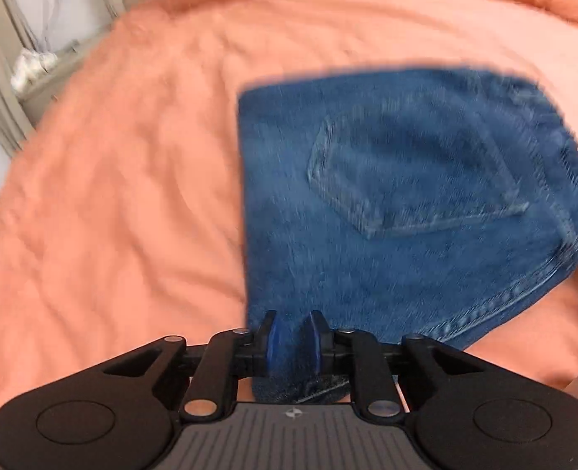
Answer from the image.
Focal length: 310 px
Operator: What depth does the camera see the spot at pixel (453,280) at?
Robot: approx. 154 millimeters
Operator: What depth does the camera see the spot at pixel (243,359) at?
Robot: approx. 95 millimeters
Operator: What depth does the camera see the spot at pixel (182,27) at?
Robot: approx. 506 millimeters
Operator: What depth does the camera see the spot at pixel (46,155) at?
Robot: approx. 348 millimeters
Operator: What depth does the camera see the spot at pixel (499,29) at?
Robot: approx. 390 millimeters
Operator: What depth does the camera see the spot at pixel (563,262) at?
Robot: approx. 146 millimeters
